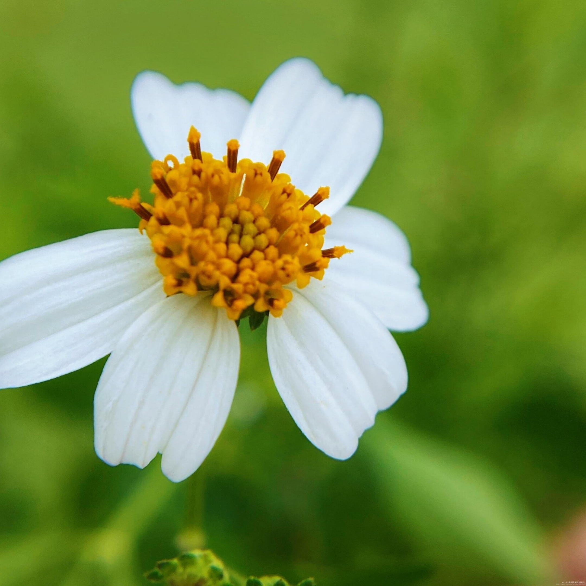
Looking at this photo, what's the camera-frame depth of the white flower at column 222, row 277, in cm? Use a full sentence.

The white flower at column 222, row 277 is at a depth of 5.4 cm.

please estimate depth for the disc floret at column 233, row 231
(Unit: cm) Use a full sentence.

The disc floret at column 233, row 231 appears at a camera distance of 5.6 cm.

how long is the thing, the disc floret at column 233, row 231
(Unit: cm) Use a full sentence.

The estimate for the length of the disc floret at column 233, row 231 is 1.3 cm.

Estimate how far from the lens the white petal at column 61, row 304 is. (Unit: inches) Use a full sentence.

Looking through the camera, the white petal at column 61, row 304 is about 2.1 in away.

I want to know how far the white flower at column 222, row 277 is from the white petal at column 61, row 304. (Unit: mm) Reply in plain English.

Straight-line distance, the white flower at column 222, row 277 to the white petal at column 61, row 304: 9 mm.

